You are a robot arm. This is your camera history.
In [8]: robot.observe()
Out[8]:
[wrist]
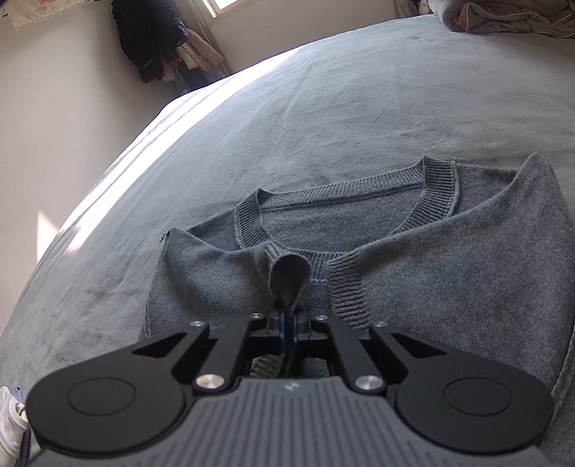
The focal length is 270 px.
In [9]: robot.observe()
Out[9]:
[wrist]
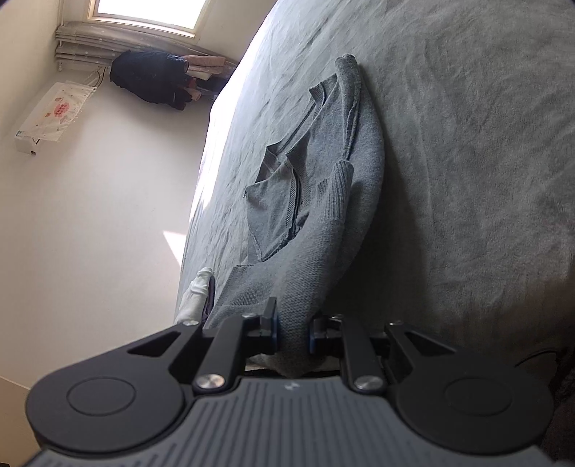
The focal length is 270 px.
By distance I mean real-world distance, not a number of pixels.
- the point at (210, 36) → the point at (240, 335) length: 113 inches
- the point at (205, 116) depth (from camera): 99 inches
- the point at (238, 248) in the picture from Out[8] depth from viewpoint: 9 inches
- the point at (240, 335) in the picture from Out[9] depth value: 3 inches
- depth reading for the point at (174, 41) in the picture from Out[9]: 78 inches
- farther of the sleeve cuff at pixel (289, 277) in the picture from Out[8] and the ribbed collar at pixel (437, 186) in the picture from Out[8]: the ribbed collar
